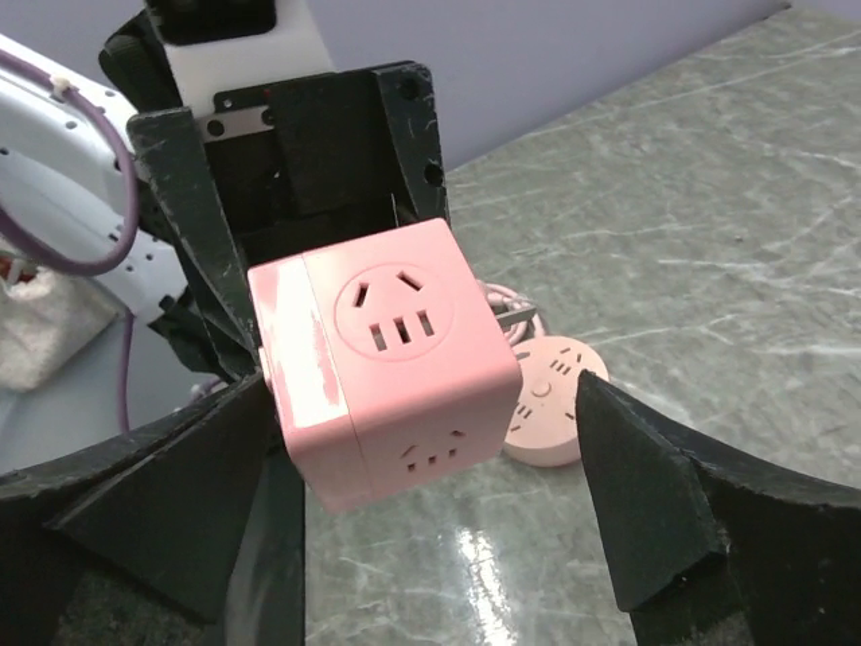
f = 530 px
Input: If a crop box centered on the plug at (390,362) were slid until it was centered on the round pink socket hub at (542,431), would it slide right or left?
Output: Right
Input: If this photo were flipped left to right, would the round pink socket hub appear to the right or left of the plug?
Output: Left
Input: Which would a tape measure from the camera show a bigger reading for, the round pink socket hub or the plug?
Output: The round pink socket hub
